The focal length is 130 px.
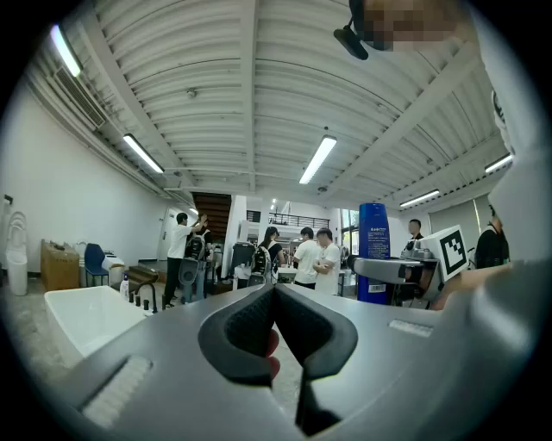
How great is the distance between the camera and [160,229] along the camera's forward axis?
376.9 centimetres

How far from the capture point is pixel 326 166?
2444 mm

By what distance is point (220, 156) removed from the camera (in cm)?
232.7

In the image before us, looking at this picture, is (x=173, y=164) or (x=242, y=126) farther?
(x=173, y=164)

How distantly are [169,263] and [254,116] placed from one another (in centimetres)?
262.7

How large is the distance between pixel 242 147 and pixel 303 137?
105.1 centimetres

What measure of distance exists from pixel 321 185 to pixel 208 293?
3831 mm

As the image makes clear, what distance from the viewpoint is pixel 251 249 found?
10.921 feet

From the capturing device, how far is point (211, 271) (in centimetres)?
283.2

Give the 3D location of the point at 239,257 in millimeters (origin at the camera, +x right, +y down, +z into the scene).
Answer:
(-954, 959, 3228)

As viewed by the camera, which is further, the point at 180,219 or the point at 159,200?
the point at 159,200

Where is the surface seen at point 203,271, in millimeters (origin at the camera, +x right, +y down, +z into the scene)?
(-1320, 936, 2085)

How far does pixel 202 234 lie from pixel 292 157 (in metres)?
2.237

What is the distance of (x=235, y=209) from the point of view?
12.522ft

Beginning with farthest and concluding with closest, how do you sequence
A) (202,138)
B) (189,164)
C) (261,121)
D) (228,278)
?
(228,278), (189,164), (202,138), (261,121)

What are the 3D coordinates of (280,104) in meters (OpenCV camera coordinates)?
(0.055, -1.421, 1.288)

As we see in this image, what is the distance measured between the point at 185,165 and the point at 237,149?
1498 mm

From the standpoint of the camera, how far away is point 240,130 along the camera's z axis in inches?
67.83

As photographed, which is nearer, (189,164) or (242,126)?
(242,126)

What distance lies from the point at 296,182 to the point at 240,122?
1.941 metres

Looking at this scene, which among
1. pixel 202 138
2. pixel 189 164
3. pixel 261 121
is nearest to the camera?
pixel 261 121

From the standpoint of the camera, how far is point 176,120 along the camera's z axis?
4.531ft

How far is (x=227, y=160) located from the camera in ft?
8.096
